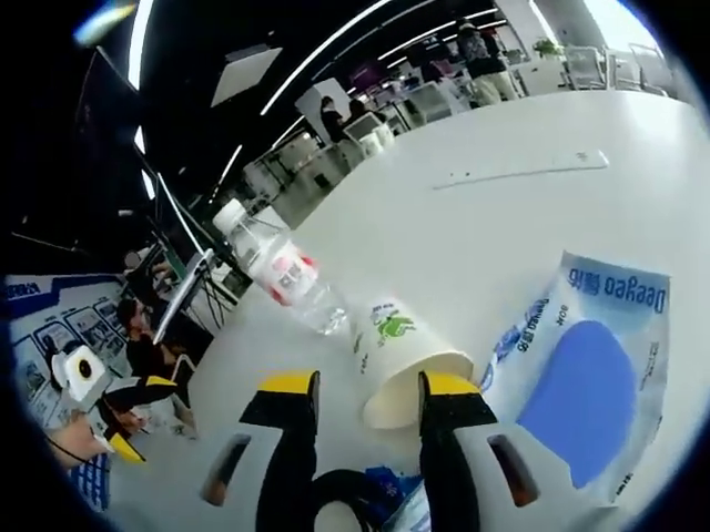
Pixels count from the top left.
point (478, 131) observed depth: 18.1 inches
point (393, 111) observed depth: 112.9 inches
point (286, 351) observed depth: 11.2 inches
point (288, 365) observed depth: 10.4 inches
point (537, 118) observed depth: 13.8 inches
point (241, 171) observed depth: 167.8 inches
